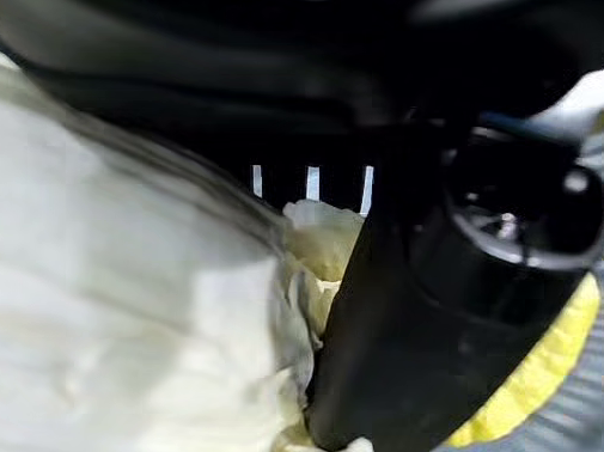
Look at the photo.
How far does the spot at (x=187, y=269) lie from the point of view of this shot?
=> Depth: 0.073 metres.
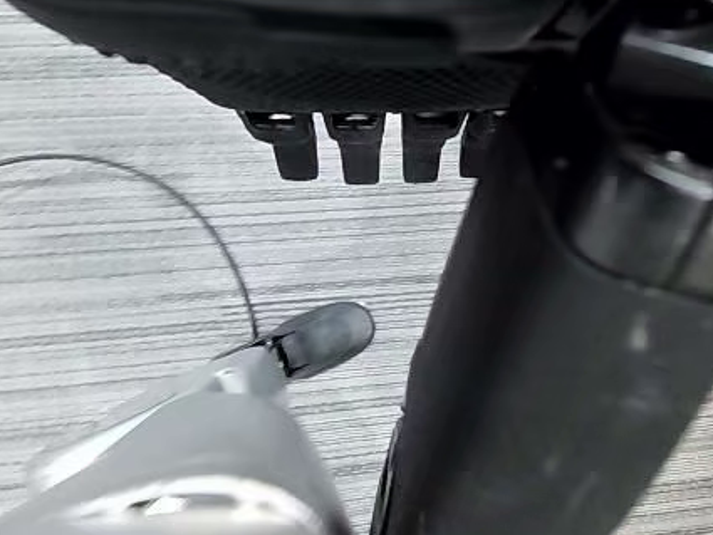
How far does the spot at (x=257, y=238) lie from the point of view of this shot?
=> Depth: 0.616 metres.
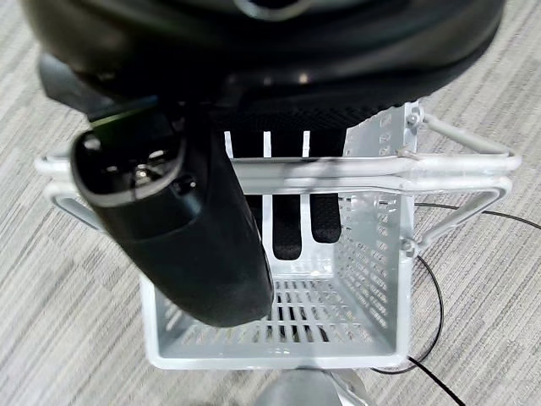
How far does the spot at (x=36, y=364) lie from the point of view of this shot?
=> Depth: 0.654 metres.
